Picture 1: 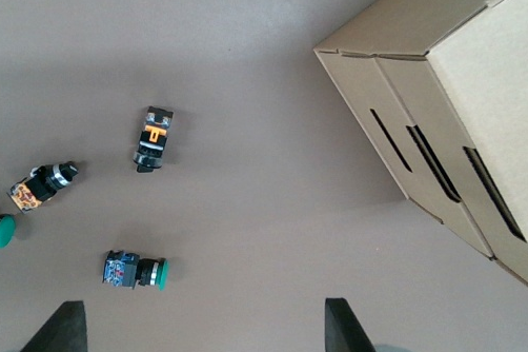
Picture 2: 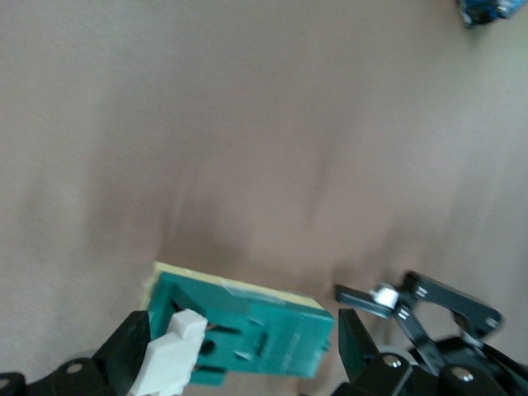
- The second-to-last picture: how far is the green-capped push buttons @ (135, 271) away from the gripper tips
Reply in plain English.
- The fingertips are 0.371 metres from the green-capped push buttons @ (135, 271).
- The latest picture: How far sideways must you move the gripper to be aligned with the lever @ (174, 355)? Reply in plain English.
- 0.027 metres to the left to line up with the lever @ (174, 355).
